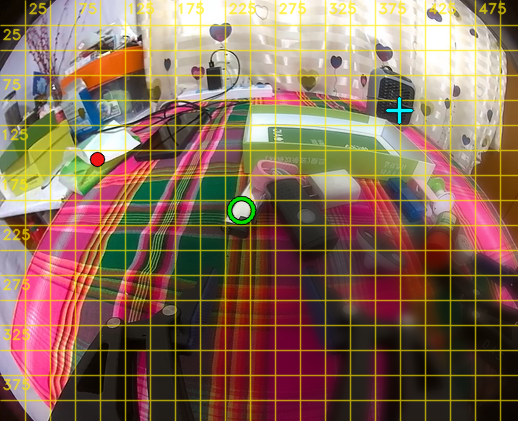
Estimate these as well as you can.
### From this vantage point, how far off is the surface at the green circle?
Roughly 15.1 cm.

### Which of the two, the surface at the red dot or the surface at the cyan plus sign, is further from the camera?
The surface at the cyan plus sign, I'd say.

